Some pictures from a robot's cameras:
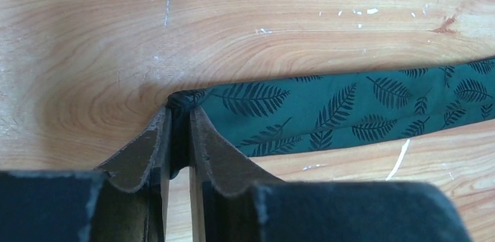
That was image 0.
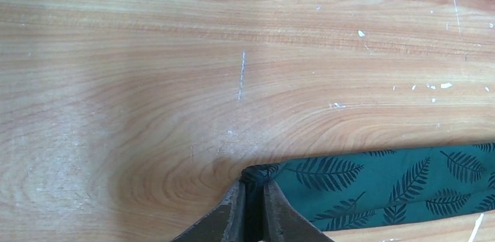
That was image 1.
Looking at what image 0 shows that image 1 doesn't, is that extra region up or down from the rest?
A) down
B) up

A)

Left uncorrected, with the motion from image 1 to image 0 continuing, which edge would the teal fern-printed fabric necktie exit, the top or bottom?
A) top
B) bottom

A)

